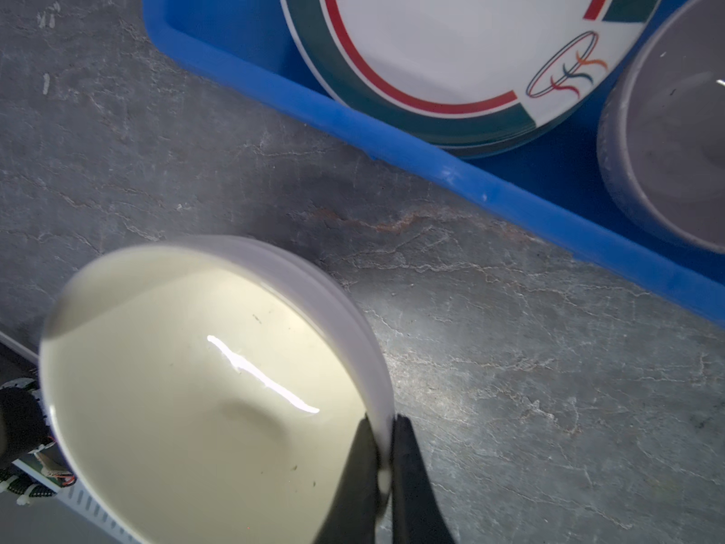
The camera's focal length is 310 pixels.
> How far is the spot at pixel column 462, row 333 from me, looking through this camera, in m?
It's 0.230 metres away.
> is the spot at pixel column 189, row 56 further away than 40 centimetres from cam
no
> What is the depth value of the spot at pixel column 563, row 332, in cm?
21.4 centimetres.
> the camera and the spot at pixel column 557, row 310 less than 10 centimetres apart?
no
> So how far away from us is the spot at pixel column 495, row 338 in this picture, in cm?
It's about 22.5 centimetres away.
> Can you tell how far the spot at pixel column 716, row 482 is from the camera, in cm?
About 20.5 centimetres from the camera.
